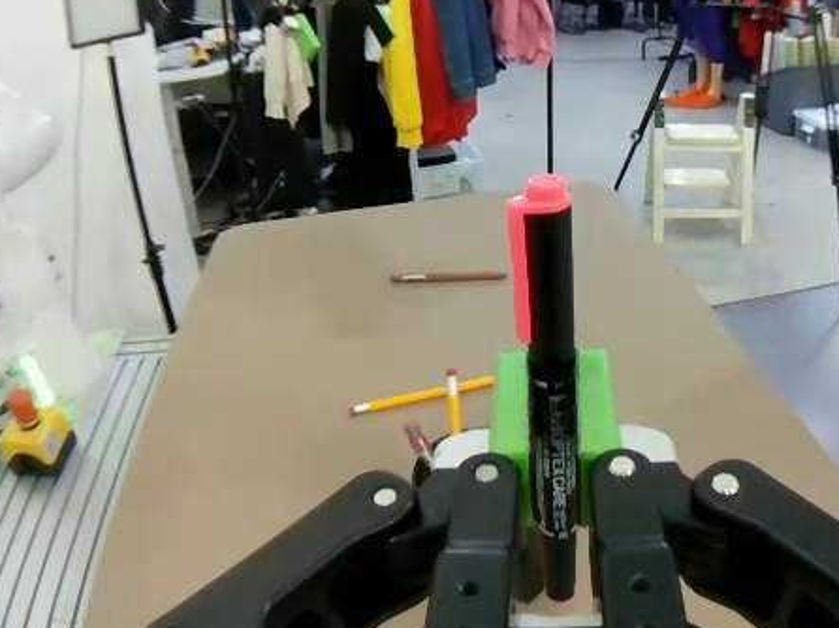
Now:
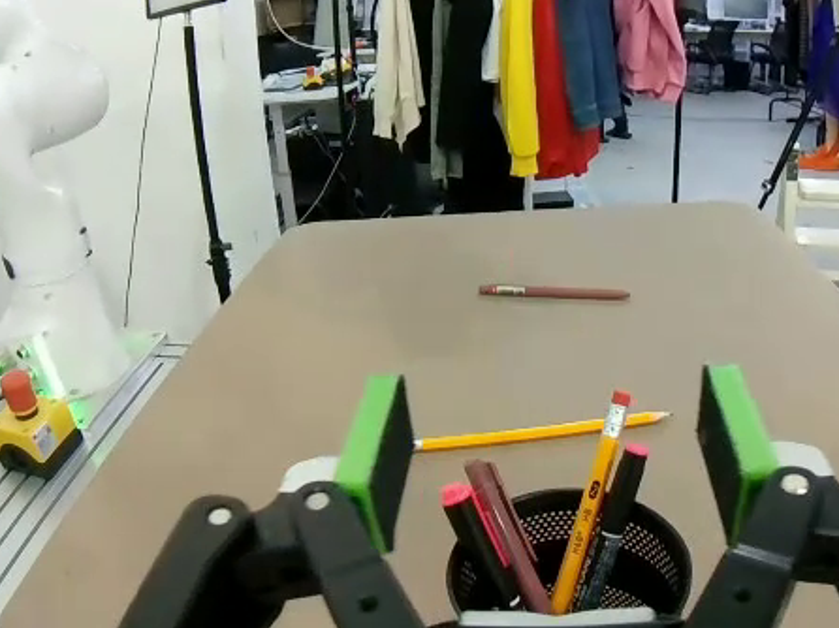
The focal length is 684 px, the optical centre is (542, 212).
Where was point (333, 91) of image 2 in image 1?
[220, 67]
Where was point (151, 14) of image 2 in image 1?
[74, 44]
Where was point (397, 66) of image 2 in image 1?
[286, 52]
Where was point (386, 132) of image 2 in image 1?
[278, 113]
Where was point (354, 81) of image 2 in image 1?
[238, 54]
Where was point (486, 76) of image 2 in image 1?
[369, 56]
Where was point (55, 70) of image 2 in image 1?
[13, 123]
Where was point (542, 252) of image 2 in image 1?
[436, 242]
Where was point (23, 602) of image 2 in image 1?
[106, 571]
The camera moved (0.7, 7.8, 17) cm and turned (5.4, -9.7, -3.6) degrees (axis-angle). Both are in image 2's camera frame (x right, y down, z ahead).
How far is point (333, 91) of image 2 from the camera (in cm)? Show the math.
In image 1: (220, 67)
Lens distortion: too large to triangulate
Depth by eye ≈ 284.7 cm
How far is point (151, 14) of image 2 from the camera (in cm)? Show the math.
In image 1: (74, 44)
Lens distortion: too large to triangulate
Depth by eye ≈ 91.2 cm
